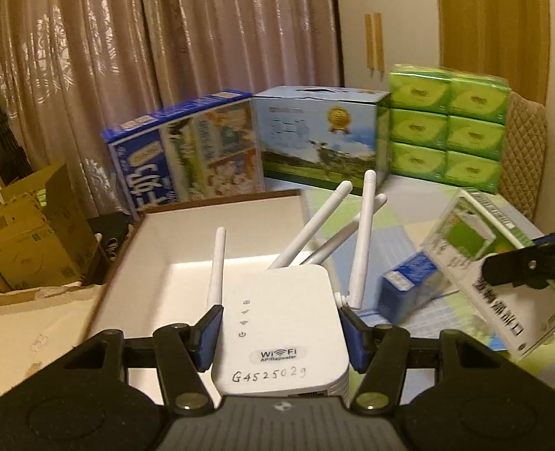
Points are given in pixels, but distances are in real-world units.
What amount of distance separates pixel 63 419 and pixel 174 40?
148.0 centimetres

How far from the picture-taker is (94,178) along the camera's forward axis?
4.865 feet

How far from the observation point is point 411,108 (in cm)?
57.6

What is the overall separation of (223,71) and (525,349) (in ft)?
5.012

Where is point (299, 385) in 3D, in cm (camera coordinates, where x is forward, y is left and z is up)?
(9.8, -0.7, -5.6)

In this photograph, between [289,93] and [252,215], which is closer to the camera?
[252,215]

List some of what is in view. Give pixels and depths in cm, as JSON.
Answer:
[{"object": "open white-lined box", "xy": [158, 259], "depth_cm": 46.9}, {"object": "white Wi-Fi repeater", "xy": [280, 326], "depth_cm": 12.3}]

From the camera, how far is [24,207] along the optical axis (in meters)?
0.785

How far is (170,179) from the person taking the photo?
0.514 meters

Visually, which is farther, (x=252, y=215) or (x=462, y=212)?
(x=252, y=215)

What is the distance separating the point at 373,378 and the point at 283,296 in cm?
7.5

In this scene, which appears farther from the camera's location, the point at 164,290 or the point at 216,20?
the point at 216,20

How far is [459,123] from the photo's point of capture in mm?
536

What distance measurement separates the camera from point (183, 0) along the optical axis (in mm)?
1061

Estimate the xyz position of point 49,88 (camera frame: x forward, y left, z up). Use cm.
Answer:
(116.5, 118.7, 72.4)

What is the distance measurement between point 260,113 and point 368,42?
658 millimetres

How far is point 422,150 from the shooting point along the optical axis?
61.4 centimetres

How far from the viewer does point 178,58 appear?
3.985ft
